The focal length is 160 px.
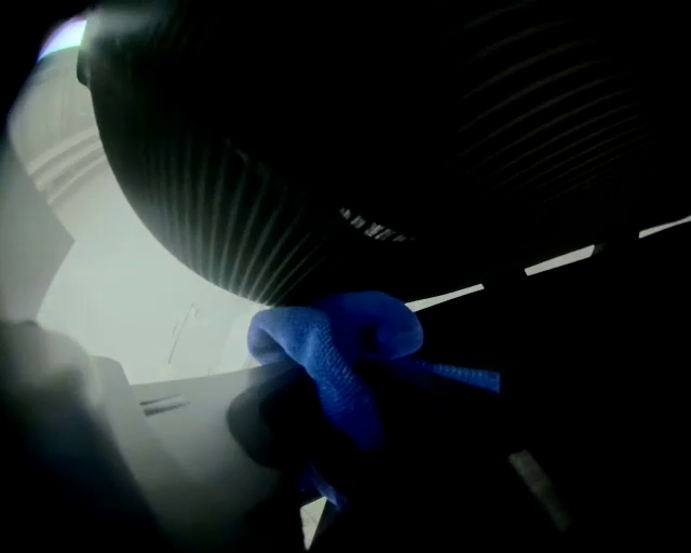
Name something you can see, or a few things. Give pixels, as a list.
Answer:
- blue cloth [337, 337]

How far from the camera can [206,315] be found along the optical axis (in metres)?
0.80
